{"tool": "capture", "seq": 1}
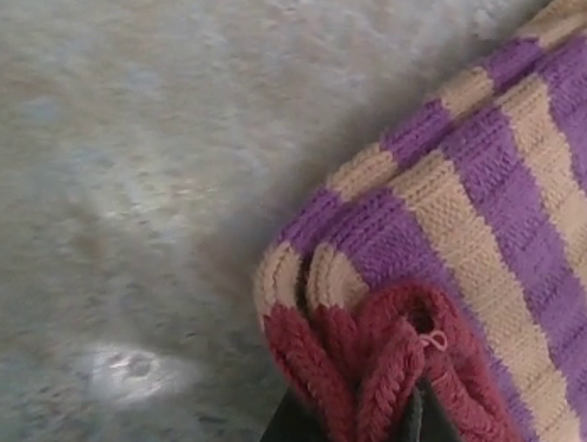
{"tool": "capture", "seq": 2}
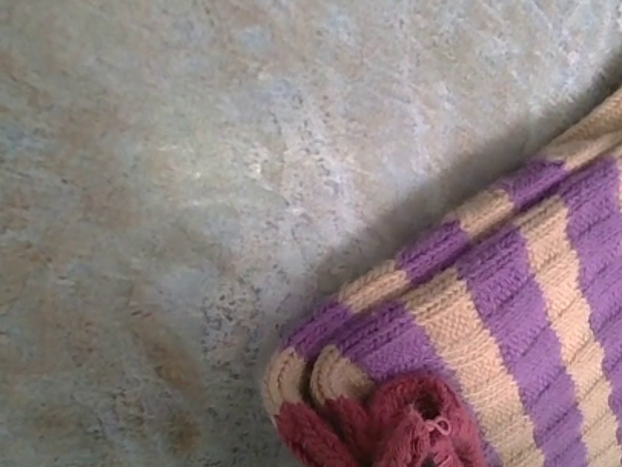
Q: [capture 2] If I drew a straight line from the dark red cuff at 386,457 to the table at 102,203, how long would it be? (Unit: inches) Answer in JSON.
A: {"estimate_in": 1.9}
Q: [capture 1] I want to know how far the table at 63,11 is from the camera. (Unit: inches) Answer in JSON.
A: {"estimate_in": 2.8}
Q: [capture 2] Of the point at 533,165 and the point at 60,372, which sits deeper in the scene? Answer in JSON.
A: {"estimate": "point at 533,165"}
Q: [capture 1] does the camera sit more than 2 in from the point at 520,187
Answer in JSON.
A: {"estimate": true}
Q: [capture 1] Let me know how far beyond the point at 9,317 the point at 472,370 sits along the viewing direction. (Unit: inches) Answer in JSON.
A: {"estimate_in": 1.0}
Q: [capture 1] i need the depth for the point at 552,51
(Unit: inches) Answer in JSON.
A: {"estimate_in": 4.2}
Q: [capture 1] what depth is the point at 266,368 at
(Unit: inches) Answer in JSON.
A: {"estimate_in": 3.9}
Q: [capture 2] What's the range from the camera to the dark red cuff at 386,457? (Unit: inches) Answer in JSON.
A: {"estimate_in": 3.0}
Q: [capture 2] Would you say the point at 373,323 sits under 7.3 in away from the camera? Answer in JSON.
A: {"estimate": true}
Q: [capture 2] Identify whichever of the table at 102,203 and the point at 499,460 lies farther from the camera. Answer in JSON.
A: {"estimate": "point at 499,460"}
